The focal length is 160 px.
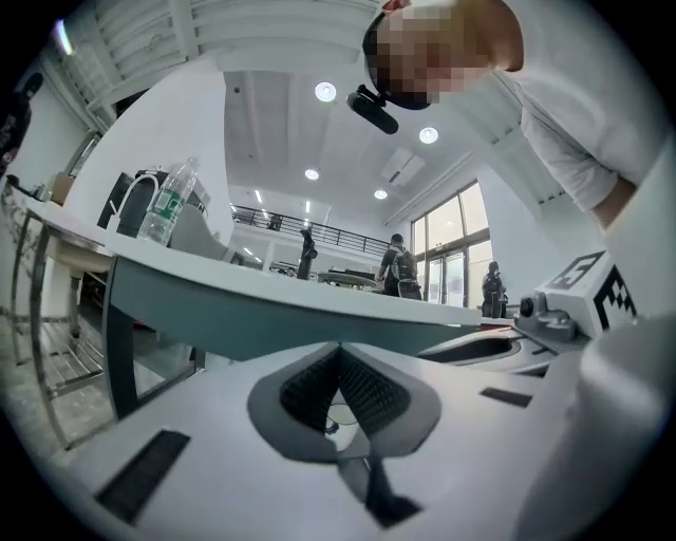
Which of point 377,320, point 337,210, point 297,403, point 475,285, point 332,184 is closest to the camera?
point 297,403

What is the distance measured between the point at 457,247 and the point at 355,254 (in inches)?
135.50

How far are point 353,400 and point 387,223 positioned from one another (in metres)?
6.759

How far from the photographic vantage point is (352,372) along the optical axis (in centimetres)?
9.0

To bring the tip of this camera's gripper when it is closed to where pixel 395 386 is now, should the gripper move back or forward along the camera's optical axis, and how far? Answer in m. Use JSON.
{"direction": "back", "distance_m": 0.052}

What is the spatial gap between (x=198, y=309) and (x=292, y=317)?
0.122 m

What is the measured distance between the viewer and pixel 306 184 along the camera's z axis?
5.089 meters

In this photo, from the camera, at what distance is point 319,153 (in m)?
4.091

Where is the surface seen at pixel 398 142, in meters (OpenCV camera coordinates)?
(1.572, -3.253, 3.362)

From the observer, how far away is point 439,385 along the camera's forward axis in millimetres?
48

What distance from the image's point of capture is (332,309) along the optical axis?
0.187 meters

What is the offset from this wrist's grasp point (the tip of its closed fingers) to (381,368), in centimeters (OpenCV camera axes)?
(1.4, -0.4, -4.0)

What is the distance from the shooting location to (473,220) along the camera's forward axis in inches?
132.64

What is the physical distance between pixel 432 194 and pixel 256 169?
5.889 metres

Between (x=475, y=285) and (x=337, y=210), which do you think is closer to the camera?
(x=475, y=285)

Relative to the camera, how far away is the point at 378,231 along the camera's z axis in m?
6.382

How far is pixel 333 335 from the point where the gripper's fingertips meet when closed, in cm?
8.4

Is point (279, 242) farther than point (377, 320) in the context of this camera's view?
Yes

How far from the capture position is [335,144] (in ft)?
12.344

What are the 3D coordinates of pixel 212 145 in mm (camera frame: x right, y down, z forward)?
(-2096, -2053, 1864)

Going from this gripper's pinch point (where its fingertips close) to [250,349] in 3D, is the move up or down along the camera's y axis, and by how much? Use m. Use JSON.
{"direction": "down", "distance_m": 0.045}

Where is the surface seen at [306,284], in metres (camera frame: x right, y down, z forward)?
(-0.037, 0.020, 0.185)

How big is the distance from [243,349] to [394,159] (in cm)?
518.6

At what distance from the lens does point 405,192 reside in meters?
4.975

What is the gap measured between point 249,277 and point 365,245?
6.159 meters

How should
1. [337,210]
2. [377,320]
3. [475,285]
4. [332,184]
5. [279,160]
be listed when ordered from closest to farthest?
[377,320] < [475,285] < [279,160] < [332,184] < [337,210]

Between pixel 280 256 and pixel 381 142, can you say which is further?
pixel 280 256
